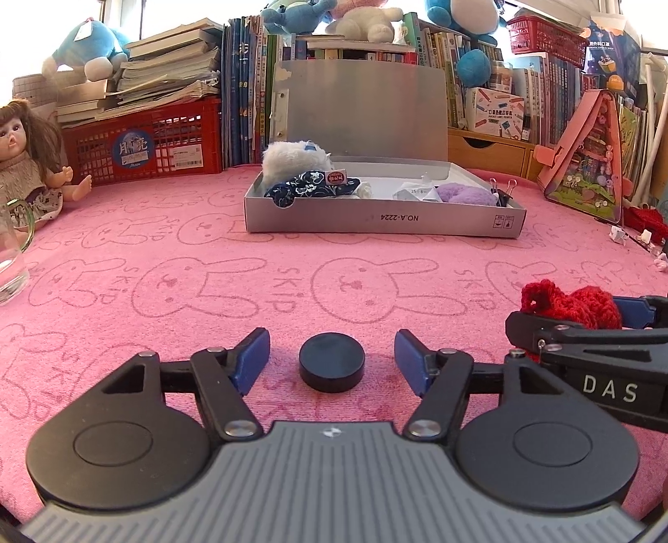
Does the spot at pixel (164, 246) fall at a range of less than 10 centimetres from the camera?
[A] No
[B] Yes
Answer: A
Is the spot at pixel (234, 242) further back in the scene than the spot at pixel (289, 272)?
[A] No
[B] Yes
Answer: B
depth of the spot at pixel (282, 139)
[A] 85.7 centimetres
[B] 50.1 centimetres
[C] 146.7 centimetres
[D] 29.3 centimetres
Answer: B
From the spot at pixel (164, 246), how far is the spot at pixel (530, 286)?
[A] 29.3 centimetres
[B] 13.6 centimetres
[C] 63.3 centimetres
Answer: A
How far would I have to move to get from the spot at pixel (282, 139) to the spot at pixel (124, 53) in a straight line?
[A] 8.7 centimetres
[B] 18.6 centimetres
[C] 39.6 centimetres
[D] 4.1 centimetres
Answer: C
